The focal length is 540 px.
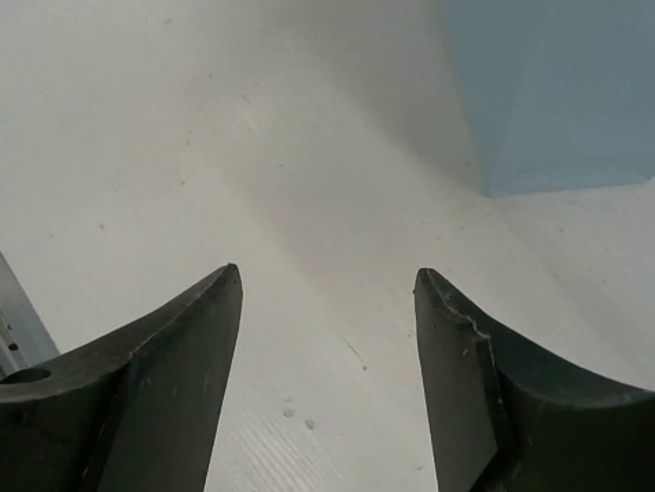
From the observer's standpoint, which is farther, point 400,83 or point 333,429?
point 400,83

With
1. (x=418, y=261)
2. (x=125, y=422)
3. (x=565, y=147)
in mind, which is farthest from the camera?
(x=418, y=261)

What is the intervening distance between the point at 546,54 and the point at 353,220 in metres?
0.18

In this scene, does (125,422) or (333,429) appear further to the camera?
(333,429)

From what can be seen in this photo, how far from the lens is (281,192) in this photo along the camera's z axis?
1.266 feet

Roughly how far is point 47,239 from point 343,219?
21.6 centimetres

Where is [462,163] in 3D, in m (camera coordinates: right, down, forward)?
(0.095, -0.058, 0.375)

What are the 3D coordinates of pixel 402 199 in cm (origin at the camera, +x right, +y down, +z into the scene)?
(5.2, -3.2, 37.3)

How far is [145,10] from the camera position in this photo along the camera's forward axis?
44.3 cm

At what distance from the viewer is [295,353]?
1.166ft

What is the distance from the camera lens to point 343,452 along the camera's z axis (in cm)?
33.6

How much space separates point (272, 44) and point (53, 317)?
0.26 metres

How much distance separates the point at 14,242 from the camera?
0.40 metres

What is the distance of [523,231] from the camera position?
0.36 metres

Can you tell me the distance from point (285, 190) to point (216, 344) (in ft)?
0.88

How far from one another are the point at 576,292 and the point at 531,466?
314mm

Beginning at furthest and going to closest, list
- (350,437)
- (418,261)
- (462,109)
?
(462,109), (418,261), (350,437)

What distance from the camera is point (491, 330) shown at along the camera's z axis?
0.10 metres

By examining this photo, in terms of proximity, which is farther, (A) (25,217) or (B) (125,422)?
(A) (25,217)

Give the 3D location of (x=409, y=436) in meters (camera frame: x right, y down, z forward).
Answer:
(0.050, 0.116, 0.333)

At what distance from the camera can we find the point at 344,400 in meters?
0.34

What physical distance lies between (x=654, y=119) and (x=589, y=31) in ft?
0.32

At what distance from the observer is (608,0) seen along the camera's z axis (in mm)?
186
